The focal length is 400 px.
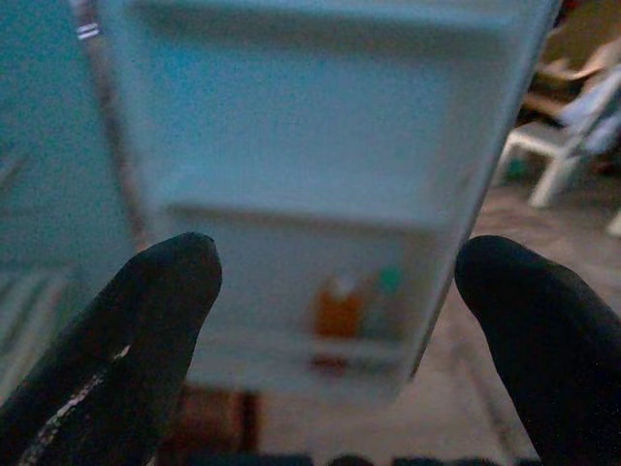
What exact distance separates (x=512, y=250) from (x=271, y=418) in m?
0.887

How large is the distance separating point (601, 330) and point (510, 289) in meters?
0.023

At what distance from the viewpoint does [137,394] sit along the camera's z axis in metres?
0.062

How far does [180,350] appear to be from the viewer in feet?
0.257

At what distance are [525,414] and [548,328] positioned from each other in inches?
0.73

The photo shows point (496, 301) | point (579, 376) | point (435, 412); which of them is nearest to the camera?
point (579, 376)

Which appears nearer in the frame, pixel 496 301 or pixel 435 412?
pixel 496 301

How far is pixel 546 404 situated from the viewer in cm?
6.9

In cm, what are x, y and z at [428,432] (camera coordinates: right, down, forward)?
(25.0, 42.9, 83.9)

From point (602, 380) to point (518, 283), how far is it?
2.4 centimetres

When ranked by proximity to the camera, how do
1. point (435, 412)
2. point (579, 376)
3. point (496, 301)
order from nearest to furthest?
point (579, 376) < point (496, 301) < point (435, 412)

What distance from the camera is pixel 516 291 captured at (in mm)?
82

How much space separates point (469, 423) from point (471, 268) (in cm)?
90.6

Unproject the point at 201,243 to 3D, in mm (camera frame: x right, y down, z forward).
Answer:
(-26, 2, 92)

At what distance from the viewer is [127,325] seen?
2.43 inches

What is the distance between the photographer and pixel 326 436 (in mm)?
846

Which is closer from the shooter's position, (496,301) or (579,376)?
(579,376)

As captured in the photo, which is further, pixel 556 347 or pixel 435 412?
pixel 435 412

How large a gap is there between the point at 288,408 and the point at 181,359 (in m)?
0.879

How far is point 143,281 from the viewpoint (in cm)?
7.0

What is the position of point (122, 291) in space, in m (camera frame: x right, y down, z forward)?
(-0.033, 0.010, 0.068)

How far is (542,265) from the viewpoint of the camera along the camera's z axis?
0.079m

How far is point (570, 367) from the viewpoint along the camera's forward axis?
0.064 meters
